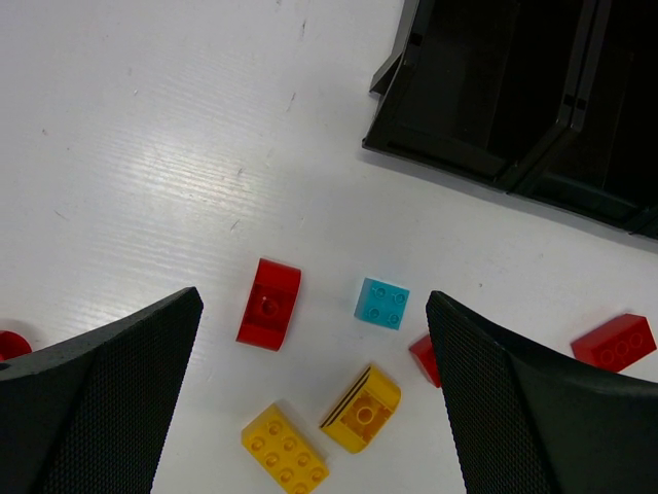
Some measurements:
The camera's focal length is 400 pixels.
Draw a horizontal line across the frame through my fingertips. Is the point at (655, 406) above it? no
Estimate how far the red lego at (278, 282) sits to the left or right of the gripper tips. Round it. left: 1 in
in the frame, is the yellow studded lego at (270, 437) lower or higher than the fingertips lower
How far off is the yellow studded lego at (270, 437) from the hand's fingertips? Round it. about 7 in
